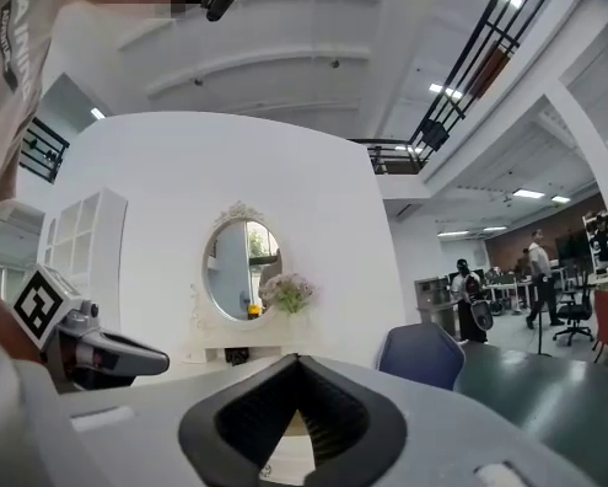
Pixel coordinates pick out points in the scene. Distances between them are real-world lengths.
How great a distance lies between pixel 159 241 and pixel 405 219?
436.4 cm

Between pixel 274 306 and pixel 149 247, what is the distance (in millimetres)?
962

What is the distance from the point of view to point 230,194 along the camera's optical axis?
1.103 m

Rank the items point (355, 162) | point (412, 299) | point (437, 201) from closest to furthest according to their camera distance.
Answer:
point (355, 162), point (437, 201), point (412, 299)

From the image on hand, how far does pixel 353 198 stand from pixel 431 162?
2427mm

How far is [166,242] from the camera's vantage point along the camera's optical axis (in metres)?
1.045

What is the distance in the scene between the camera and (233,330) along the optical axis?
0.862 metres

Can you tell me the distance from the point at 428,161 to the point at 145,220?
11.946ft

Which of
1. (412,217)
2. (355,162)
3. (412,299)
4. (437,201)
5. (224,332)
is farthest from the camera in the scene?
(412,217)

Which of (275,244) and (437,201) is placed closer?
(275,244)

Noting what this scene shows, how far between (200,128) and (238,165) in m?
0.614

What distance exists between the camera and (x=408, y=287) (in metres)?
3.607

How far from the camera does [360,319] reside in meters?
0.908

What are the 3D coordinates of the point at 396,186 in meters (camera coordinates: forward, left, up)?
(2.841, -1.483, 0.948)

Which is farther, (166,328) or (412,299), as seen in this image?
(412,299)

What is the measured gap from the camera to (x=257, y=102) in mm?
3979

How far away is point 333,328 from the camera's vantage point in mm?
887

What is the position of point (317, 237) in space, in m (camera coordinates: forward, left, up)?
(1.023, -0.074, 0.031)

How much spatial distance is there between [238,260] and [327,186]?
680mm

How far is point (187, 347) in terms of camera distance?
2.392 ft

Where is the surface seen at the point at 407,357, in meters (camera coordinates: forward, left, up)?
(0.725, -0.500, -0.527)

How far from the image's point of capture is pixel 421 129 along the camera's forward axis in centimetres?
281.7
